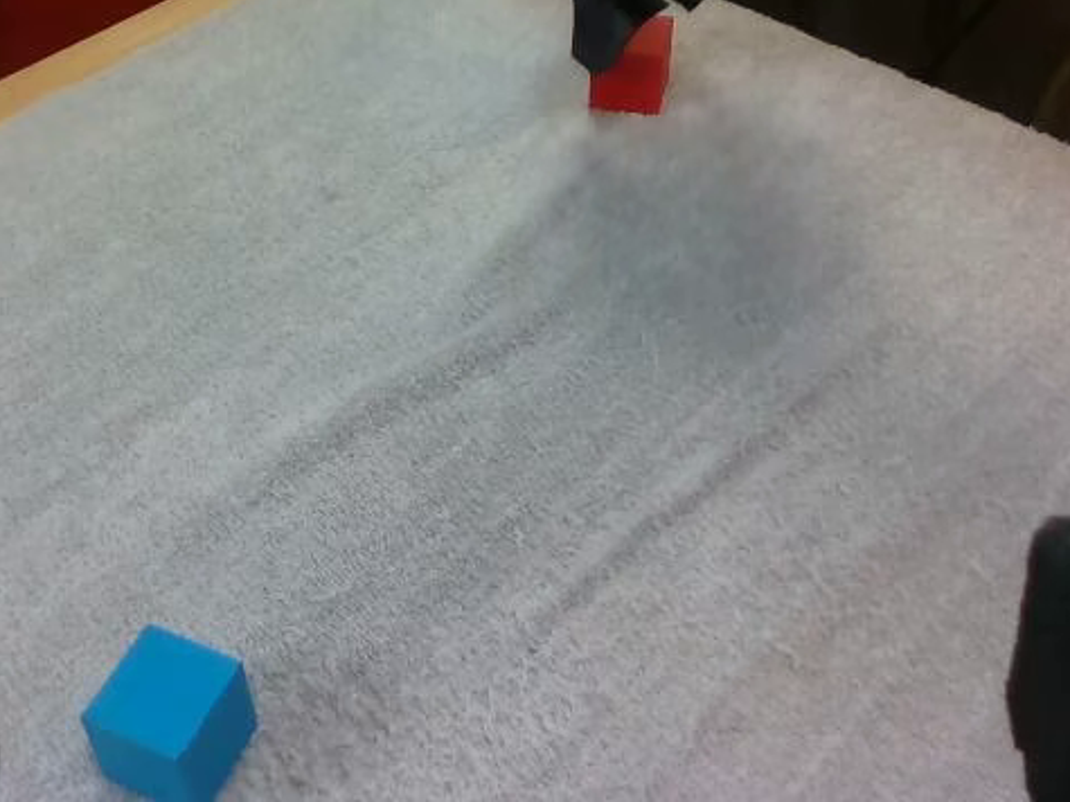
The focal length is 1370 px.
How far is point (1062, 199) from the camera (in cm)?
61.0
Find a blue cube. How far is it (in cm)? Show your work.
Pixel: (172, 717)
Edges: (106, 684), (240, 755)
Apparent size = √((240 − 106)² + (755 − 684)²) = 152 px
True size ≈ 4.8 cm
Depth = focal length × true size ÷ apparent size = 1370 × 4.8 ÷ 152 = 43.3 cm
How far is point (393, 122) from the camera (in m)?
0.698
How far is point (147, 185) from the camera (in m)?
0.675
